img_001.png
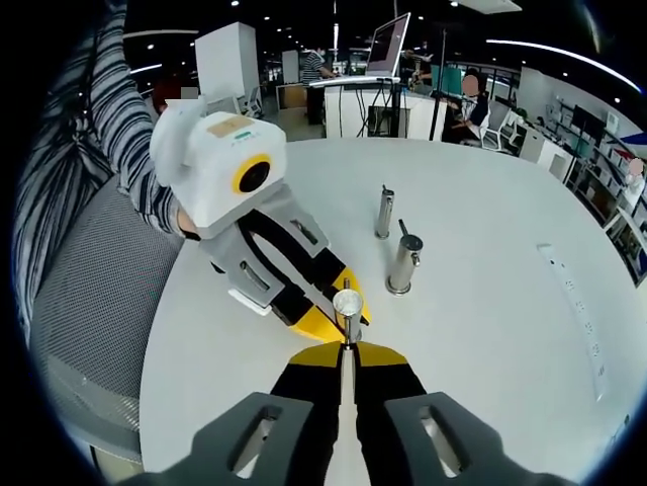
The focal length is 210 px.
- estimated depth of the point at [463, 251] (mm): 243
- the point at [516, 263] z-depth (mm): 223
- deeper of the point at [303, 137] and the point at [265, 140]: point at [303, 137]
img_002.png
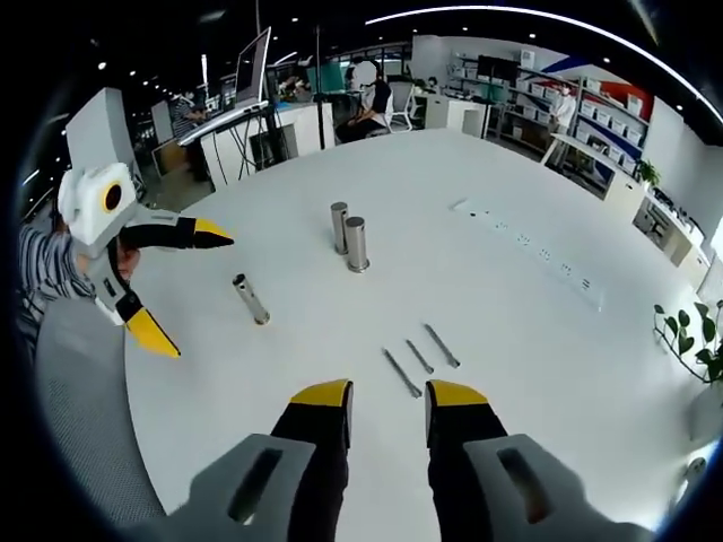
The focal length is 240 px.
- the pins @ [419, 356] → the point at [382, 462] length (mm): 101
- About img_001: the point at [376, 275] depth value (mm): 224
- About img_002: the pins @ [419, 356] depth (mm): 206
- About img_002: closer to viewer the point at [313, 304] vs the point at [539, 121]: point at [313, 304]
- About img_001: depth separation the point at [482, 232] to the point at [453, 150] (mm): 236
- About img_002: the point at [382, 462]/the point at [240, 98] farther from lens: point at [240, 98]
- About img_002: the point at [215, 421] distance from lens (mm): 152
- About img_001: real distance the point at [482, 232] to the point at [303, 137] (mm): 2987
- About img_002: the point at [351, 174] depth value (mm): 475
